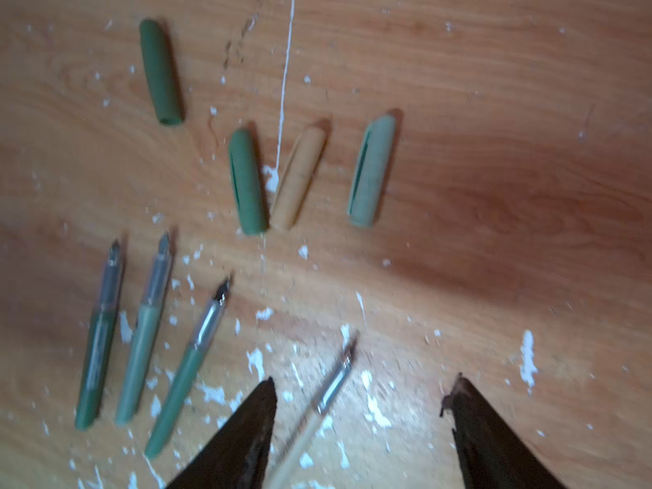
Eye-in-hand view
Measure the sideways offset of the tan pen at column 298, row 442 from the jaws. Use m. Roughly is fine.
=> left 0.04
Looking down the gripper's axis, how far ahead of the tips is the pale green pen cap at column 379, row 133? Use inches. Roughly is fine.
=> 4
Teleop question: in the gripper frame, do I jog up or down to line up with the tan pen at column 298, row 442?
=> down
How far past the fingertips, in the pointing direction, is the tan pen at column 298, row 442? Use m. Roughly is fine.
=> 0.04
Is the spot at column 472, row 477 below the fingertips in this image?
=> yes
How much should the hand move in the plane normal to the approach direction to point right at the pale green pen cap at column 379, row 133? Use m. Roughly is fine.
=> right 0.01, then up 0.07
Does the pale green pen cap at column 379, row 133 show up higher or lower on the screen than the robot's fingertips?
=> higher
